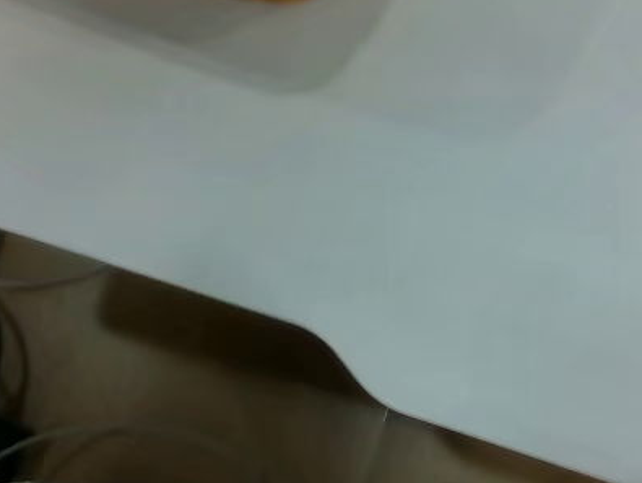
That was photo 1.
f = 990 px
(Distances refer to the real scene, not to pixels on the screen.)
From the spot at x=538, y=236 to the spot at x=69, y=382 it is 1.1 m.
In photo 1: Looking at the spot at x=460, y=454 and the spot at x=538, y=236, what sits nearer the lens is the spot at x=538, y=236.
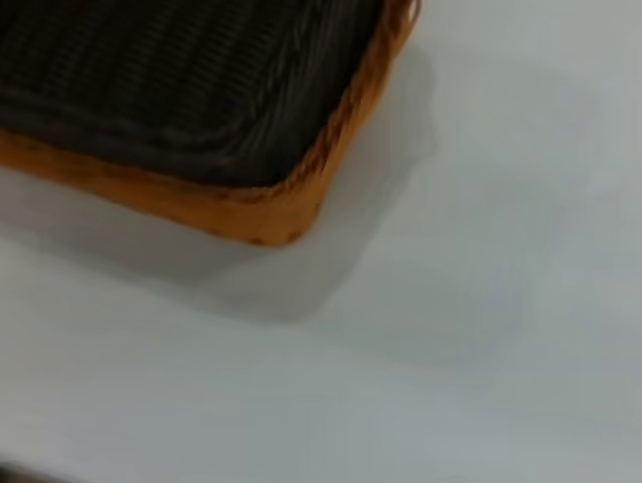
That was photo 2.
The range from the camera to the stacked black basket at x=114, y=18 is 0.6 m.
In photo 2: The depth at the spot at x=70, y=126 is 0.5 m.
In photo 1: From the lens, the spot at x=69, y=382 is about 1.4 m away.
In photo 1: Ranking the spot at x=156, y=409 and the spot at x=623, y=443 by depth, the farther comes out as the spot at x=156, y=409.
